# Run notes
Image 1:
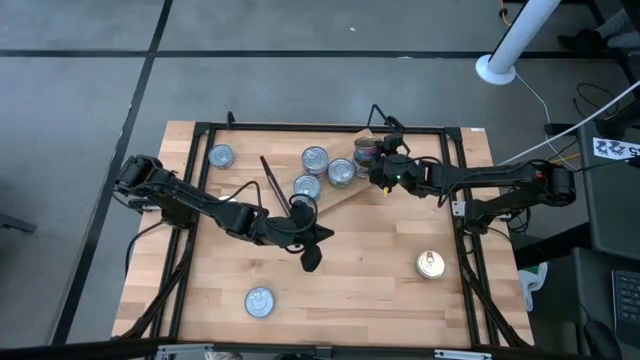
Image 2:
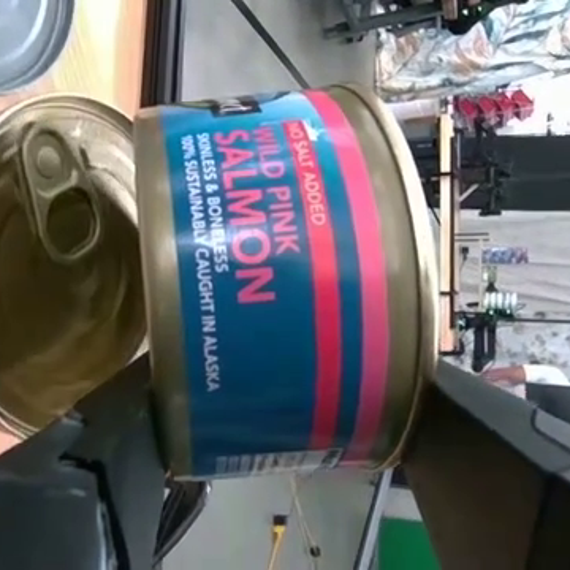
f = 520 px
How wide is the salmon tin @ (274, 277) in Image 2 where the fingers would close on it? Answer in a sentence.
It measures about 45 millimetres.
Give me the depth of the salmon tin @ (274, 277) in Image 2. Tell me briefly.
78 millimetres, roughly.
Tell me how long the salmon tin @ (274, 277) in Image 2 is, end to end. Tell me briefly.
Around 69 millimetres, longest side.
